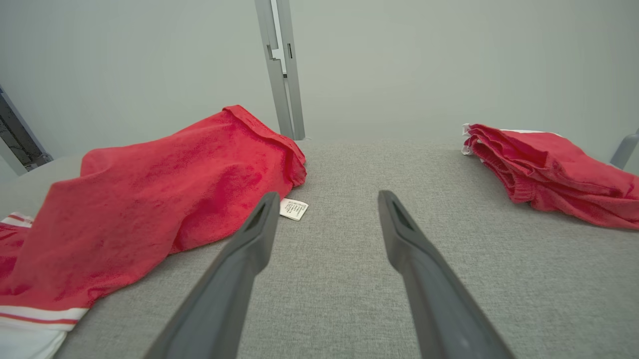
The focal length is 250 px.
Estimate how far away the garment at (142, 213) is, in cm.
22.0
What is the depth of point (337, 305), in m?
0.18
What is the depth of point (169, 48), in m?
0.67
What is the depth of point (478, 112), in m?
0.67
